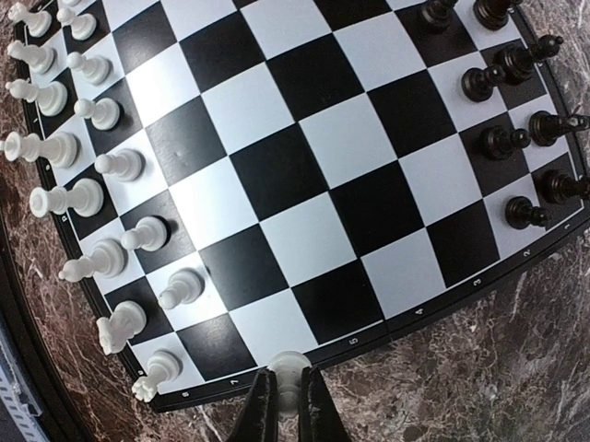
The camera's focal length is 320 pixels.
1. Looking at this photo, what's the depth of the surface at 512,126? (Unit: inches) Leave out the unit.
4.6
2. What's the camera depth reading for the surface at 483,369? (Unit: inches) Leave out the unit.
5.9
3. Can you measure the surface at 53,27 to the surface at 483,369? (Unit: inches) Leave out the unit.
13.2
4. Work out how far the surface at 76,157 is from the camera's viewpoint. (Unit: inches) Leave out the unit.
5.4
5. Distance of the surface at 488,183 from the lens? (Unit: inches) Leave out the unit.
4.8
